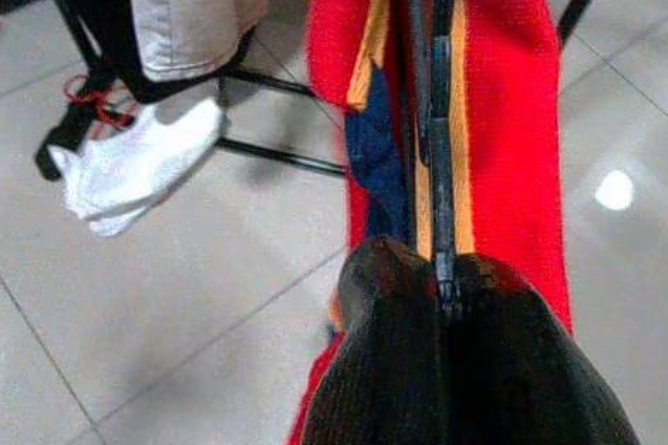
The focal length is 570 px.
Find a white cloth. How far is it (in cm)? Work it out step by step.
Location: (127, 165)
Edge pixels: (66, 202), (223, 123)
Size in the image = √((223 - 66)² + (202 - 123)²) = 176 px
Actual size ≈ 24.5 cm
Distance from the camera = focal length × actual size / size in the image = 570 × 24.5 / 176 = 79.3 cm
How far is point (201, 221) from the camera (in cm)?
82.8
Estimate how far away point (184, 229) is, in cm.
81.8
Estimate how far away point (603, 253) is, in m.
0.887
